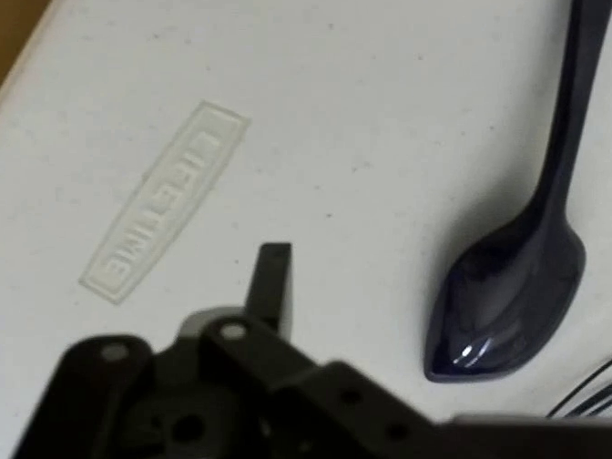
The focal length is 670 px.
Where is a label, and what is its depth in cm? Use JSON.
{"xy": [162, 206], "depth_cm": 20.8}
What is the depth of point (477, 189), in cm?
23.4
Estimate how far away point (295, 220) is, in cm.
22.2
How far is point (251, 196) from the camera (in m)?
0.214
